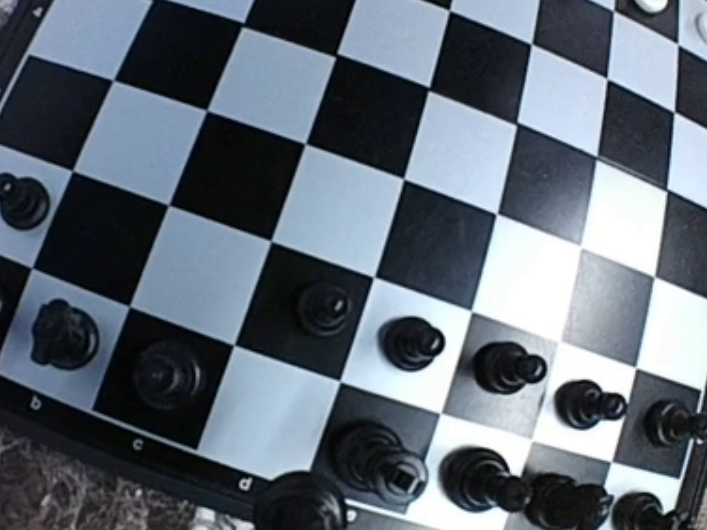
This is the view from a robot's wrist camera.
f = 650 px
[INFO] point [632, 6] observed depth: 225 millimetres
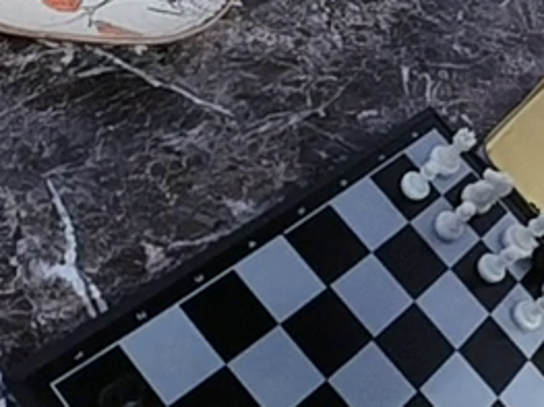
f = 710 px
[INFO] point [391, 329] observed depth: 323 millimetres
